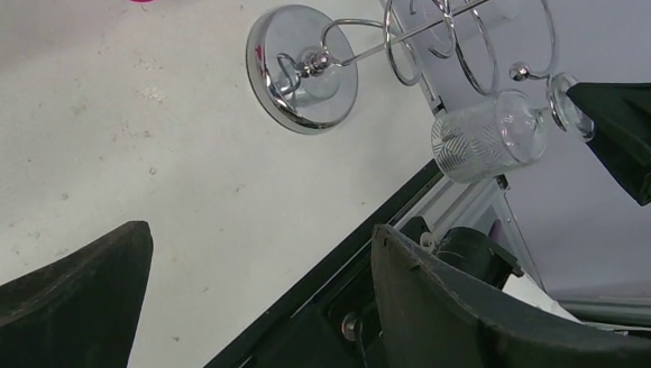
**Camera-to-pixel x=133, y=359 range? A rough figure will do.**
About 39 cm.

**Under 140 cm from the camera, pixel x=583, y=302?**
yes

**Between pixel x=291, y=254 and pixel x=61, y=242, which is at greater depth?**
The farther one is pixel x=291, y=254.

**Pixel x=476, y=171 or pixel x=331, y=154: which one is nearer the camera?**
Pretty sure it's pixel x=476, y=171.

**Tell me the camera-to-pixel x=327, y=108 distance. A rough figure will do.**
Around 55 cm.

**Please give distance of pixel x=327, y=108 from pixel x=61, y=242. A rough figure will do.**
~31 cm

